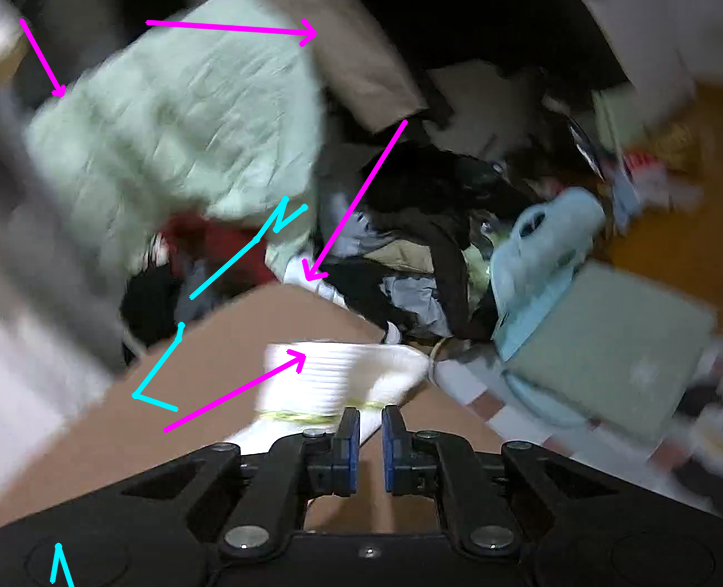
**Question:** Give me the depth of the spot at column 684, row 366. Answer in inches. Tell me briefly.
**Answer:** About 26.4in from the camera.

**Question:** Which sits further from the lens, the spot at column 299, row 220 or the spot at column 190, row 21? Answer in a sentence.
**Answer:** It would be the spot at column 299, row 220.

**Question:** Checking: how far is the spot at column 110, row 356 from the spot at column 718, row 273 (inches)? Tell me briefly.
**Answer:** Around 59.5in.

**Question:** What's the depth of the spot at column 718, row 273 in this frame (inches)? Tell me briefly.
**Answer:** Roughly 31.8in.

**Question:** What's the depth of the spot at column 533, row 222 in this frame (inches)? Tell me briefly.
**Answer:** 32.8in or so.

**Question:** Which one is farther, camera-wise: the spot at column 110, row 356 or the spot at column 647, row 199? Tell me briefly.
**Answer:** The spot at column 647, row 199, I'd say.

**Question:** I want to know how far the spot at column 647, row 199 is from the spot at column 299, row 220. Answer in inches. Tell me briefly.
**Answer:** About 44.8in, straight-line.

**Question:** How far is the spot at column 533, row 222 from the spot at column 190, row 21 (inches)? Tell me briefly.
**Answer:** Looks like 30.8in.

